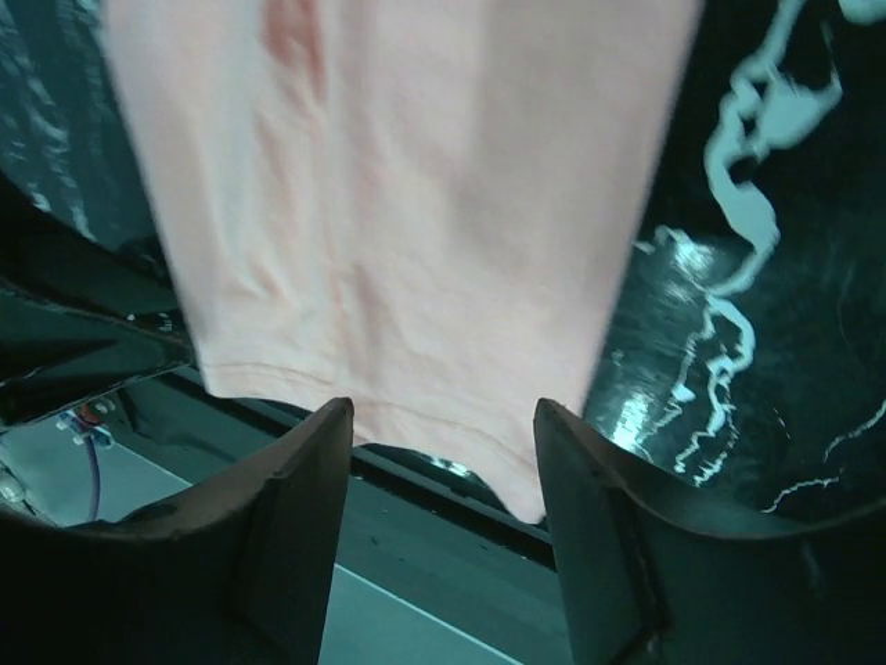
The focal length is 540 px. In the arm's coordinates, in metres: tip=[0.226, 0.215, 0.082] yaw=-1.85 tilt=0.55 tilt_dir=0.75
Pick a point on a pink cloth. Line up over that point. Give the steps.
Pink cloth: pixel (395, 186)
Spot straight below the gripper: (531, 295)
Gap right in the picture ≈ -0.054 m
Gap up in the picture ≈ 0.035 m
Picture right, in the arm's axes = (cos(yaw), sin(yaw)) = (cos(-1.85), sin(-1.85)) = (-0.276, -0.961)
Picture up, in the arm's axes = (-sin(yaw), cos(yaw)) = (0.961, -0.276)
Move = gap right × picture right + gap up × picture up = -0.054 × (-0.276, -0.961) + 0.035 × (0.961, -0.276) = (0.049, 0.042) m
Target = tip + move = (0.226, 0.215) + (0.049, 0.042) = (0.275, 0.257) m
Distance to move = √(0.049² + 0.042²) = 0.065 m
Lined up before moving (within 0.02 m)? 0.065 ≥ 0.02, so no
